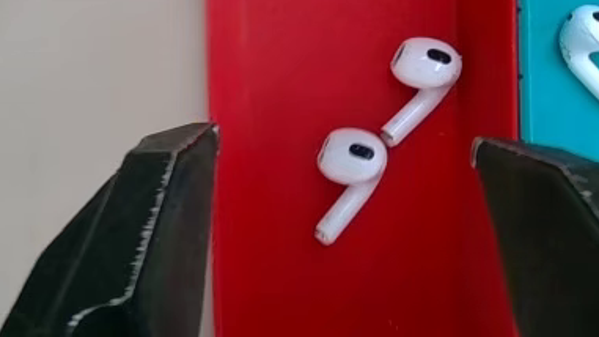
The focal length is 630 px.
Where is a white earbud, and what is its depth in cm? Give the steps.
Pixel: (591, 29)
Endpoints: (590, 5), (590, 90)
Size in pixels = 90 − 5 = 85 px
True size ≈ 2.6 cm
Distance = focal length × true size / size in pixels = 630 × 2.6 / 85 = 19.3 cm
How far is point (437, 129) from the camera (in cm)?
18.6
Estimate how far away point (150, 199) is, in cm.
6.9
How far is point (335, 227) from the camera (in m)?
0.173
